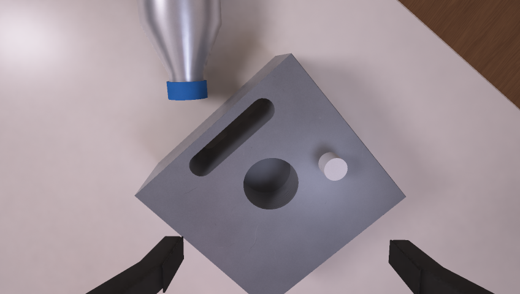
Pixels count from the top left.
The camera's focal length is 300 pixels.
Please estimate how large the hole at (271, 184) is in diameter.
~0.04 metres
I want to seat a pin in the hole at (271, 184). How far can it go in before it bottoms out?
~0.03 metres
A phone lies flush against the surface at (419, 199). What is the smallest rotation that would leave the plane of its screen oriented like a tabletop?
~0 degrees
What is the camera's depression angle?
~73 degrees
